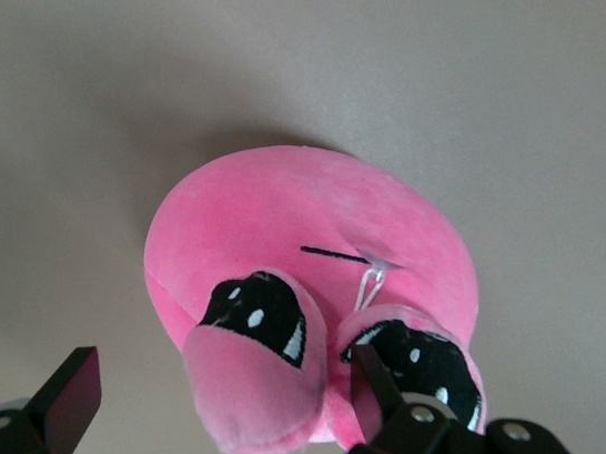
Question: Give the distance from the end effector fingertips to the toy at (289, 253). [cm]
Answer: Roughly 6.8 centimeters

